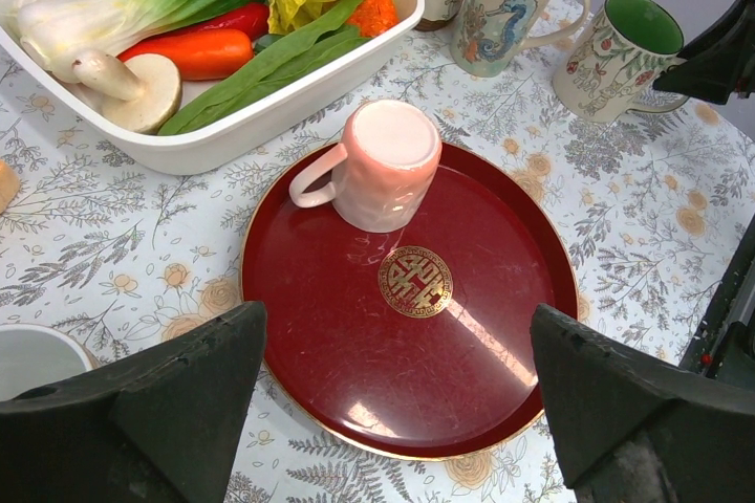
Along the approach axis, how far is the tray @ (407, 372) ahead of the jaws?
~84 mm
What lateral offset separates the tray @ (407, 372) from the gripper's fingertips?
Right 7 mm
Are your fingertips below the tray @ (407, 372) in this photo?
No
